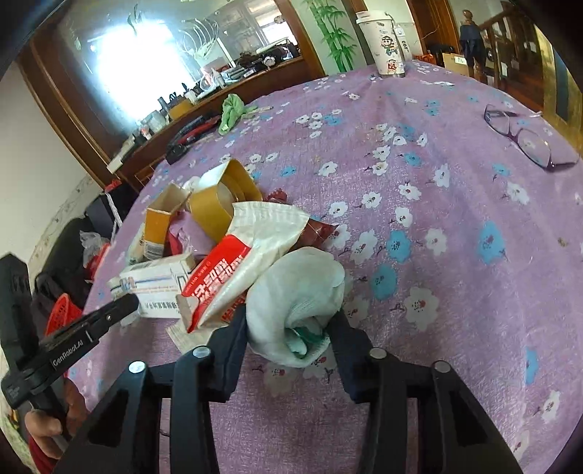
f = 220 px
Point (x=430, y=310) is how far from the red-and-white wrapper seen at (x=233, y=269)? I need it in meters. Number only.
0.120
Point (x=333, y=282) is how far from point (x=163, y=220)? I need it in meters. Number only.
0.164
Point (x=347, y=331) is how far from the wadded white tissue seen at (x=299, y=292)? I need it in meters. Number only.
0.028
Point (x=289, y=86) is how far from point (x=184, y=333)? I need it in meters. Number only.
0.860
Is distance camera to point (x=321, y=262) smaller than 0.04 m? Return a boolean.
false
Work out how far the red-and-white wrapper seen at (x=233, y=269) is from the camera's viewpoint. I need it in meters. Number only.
0.131
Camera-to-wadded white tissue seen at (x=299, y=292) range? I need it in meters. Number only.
0.098
